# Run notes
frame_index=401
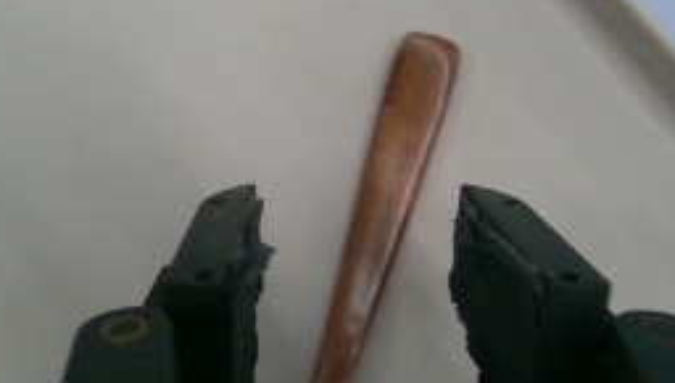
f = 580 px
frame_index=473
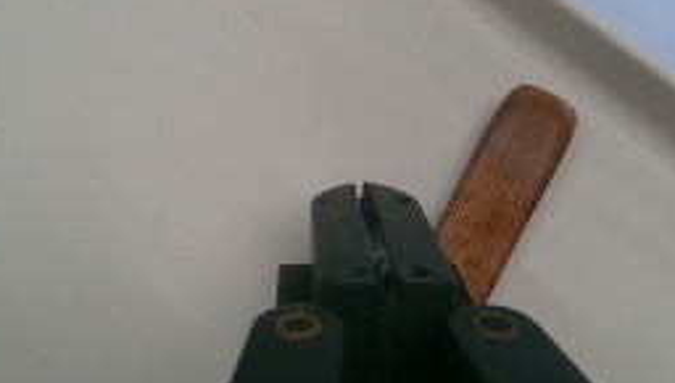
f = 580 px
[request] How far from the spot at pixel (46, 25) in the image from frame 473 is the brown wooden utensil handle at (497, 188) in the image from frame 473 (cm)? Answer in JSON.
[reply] {"answer_cm": 11.6}
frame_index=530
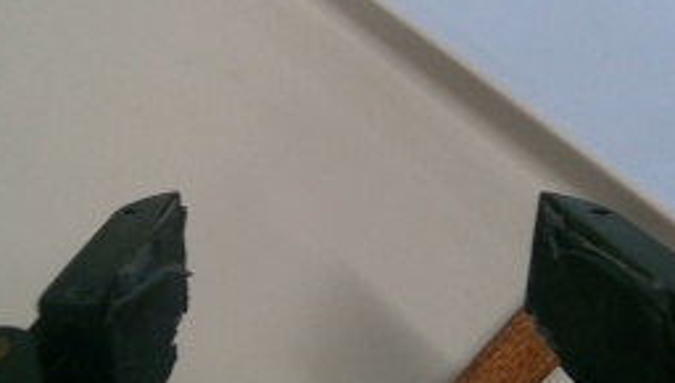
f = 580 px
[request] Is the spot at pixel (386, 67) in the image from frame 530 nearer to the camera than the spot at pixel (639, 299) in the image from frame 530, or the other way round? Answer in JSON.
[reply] {"answer": "spot at pixel (639, 299) in the image from frame 530"}
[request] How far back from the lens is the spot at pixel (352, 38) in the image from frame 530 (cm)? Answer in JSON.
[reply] {"answer_cm": 19.2}
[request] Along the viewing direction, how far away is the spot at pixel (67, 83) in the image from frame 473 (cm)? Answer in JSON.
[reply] {"answer_cm": 13.4}
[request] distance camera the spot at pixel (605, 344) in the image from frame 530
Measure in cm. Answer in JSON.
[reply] {"answer_cm": 7.9}
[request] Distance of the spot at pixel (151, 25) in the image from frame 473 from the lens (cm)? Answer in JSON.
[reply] {"answer_cm": 14.1}
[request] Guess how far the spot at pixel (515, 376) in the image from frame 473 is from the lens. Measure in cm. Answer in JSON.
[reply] {"answer_cm": 6.1}
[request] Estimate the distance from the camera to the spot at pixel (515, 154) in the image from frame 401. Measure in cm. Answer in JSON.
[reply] {"answer_cm": 14.7}
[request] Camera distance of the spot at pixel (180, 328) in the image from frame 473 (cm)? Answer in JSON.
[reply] {"answer_cm": 11.1}
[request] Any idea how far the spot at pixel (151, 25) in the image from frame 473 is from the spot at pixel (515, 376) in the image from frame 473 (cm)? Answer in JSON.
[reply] {"answer_cm": 12.0}
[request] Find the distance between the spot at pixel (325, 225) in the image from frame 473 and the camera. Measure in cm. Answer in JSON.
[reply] {"answer_cm": 8.8}
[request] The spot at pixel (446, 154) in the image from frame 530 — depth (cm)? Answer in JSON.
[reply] {"answer_cm": 17.1}
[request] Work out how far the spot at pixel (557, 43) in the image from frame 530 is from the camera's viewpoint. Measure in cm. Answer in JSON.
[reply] {"answer_cm": 20.2}
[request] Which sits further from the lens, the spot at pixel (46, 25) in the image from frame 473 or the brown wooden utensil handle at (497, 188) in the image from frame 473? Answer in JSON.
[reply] {"answer": "spot at pixel (46, 25) in the image from frame 473"}
